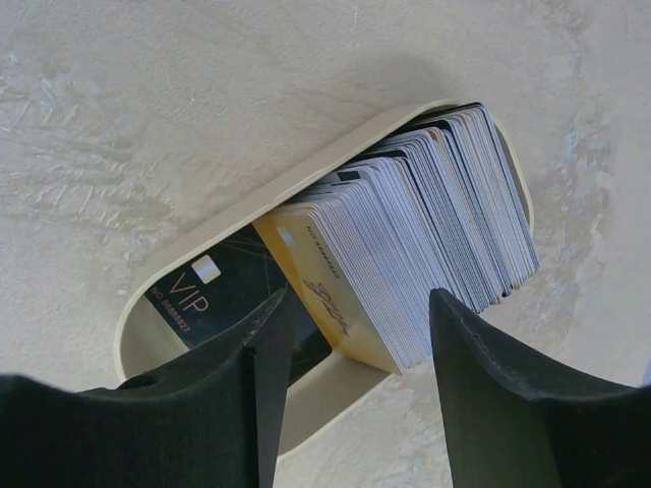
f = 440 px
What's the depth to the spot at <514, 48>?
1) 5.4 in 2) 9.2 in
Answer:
2
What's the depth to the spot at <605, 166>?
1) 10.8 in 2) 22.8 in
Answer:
1
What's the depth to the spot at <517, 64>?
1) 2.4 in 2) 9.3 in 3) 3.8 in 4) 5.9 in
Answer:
2
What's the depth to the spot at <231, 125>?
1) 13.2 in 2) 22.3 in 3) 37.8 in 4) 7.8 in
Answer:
4
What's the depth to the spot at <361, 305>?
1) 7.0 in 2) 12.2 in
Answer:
1
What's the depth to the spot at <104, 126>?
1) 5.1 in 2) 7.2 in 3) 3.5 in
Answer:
2
